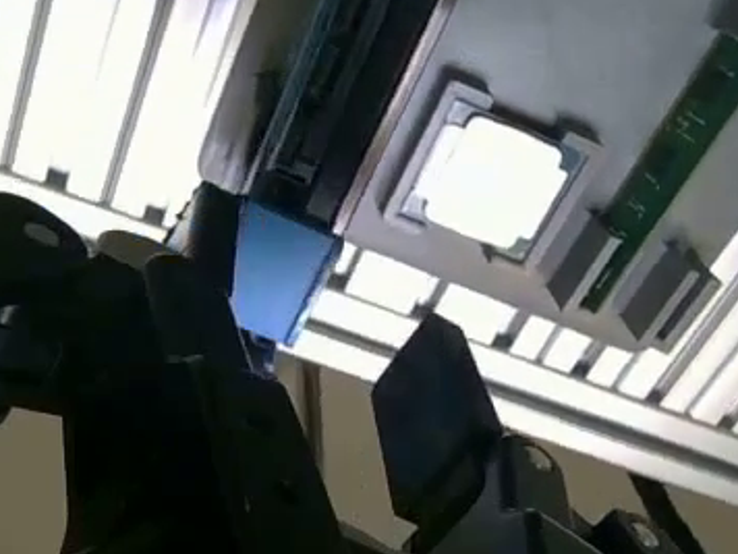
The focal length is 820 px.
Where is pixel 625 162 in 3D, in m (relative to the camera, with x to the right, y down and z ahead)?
(0.094, -0.042, 0.318)

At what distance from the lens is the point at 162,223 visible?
1.077 feet

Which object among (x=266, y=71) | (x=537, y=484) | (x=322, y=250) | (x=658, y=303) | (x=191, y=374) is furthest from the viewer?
(x=658, y=303)

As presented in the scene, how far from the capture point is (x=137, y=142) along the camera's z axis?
0.312 meters

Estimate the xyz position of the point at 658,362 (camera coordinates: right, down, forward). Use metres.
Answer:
(0.126, 0.038, 0.370)

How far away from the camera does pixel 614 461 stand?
0.397 m

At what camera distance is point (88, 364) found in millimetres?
102

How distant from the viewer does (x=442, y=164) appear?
30.2 centimetres

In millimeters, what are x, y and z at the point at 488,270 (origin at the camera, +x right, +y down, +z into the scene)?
(47, -2, 335)

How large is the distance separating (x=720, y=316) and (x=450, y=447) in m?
0.270

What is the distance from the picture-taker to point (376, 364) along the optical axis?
363 millimetres

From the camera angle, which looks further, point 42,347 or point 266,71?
point 266,71

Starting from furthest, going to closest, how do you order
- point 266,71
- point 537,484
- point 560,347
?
point 560,347
point 266,71
point 537,484

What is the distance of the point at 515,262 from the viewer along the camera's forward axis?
0.328 m

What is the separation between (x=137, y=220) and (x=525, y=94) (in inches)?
6.16

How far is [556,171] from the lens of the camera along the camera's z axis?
309 mm

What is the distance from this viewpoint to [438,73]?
297mm

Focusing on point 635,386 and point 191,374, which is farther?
point 635,386

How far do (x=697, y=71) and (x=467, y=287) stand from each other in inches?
4.45

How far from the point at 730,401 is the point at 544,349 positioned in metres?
0.092

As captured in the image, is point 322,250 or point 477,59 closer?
point 322,250

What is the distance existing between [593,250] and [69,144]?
204 millimetres
